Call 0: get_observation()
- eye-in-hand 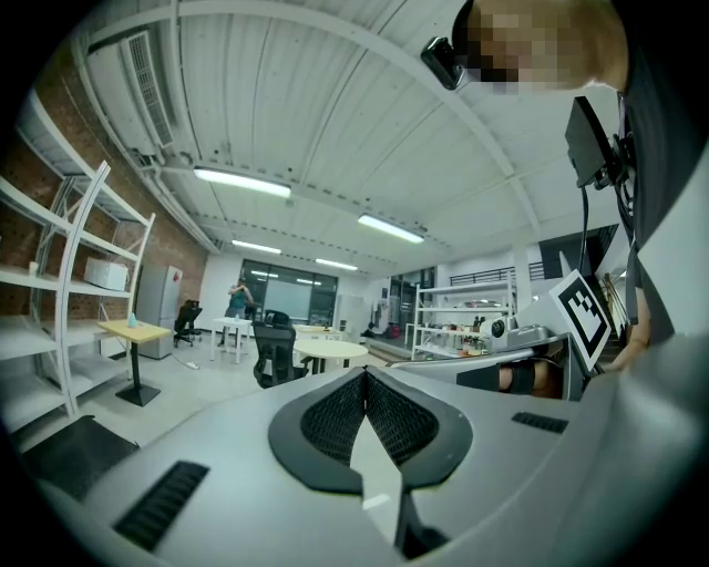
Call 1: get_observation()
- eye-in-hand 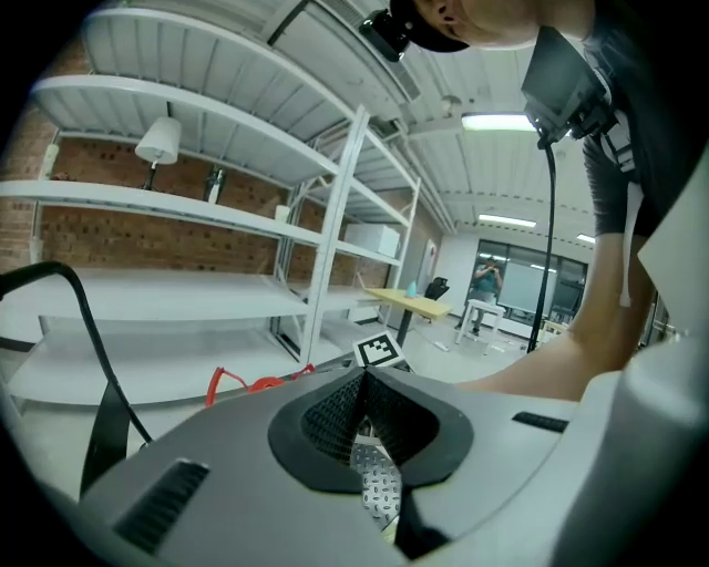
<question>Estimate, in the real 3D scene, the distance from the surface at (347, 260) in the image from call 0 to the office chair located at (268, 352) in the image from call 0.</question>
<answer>Approximately 375 cm.</answer>
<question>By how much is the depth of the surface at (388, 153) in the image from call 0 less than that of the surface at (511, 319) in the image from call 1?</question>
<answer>229 cm.</answer>
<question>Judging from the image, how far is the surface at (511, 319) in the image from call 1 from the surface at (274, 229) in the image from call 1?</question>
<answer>Approximately 588 cm.</answer>
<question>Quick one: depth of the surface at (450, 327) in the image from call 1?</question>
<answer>Approximately 350 cm.</answer>
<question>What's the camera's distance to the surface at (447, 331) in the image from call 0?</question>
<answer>Approximately 299 cm.</answer>
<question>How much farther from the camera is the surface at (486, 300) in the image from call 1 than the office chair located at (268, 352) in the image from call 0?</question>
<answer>144 cm.</answer>
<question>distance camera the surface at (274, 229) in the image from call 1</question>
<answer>Approximately 71 cm.</answer>
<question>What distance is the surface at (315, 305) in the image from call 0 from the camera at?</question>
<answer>Approximately 590 cm.</answer>
